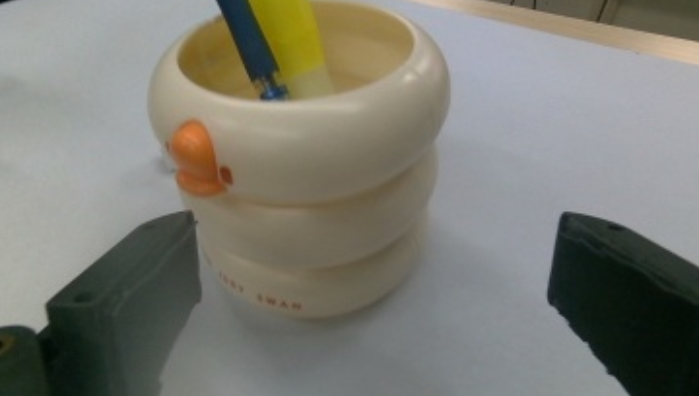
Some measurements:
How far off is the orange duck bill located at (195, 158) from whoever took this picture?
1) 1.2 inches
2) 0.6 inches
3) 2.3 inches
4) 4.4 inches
4
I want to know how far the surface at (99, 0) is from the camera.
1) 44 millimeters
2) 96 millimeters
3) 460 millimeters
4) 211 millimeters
3
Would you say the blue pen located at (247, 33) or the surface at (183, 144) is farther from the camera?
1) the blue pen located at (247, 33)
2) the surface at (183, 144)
1
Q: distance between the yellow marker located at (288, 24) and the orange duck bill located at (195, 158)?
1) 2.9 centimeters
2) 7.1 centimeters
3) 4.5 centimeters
2
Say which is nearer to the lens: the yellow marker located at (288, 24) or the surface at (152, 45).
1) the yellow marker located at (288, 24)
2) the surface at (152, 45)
1
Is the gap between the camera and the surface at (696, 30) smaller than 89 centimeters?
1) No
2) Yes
1
